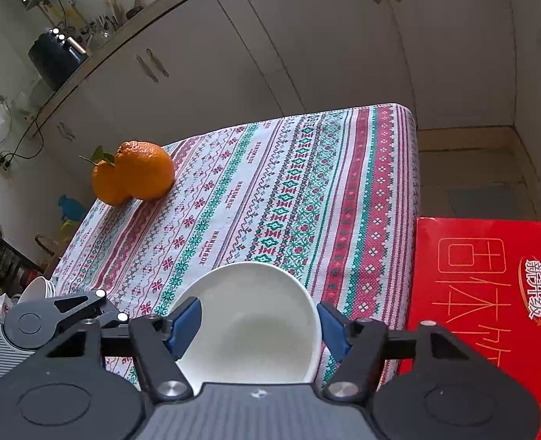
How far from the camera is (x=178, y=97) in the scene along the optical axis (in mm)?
1026

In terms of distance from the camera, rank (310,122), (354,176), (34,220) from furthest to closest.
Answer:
(34,220) > (310,122) > (354,176)

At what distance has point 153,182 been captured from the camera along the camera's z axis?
368 mm

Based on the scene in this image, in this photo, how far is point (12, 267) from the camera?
1125 mm

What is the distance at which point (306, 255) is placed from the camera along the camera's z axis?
9.22 inches

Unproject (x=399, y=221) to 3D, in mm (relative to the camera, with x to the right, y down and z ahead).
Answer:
(103, 0, 216)

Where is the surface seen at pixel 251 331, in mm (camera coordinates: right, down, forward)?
(-11, 68, 168)

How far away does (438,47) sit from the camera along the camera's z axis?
62.2cm

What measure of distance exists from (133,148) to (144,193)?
0.065m

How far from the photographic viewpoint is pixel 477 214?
73.3 cm

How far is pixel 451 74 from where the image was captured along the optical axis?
668 millimetres

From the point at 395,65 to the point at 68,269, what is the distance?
3.168 ft

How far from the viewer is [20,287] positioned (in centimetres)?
122.0

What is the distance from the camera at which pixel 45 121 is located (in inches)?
48.43

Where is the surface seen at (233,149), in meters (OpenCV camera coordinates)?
(-0.050, -0.097, 0.388)

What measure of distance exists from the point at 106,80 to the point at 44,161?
2.972 feet

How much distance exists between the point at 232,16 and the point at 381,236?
83.6 centimetres

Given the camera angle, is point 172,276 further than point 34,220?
No

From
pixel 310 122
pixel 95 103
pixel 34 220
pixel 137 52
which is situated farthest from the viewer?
pixel 34 220

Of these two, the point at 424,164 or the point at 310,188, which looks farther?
the point at 424,164

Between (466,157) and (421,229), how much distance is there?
0.888 metres

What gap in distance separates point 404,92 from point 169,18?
78.8 cm

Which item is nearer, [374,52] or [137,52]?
[374,52]
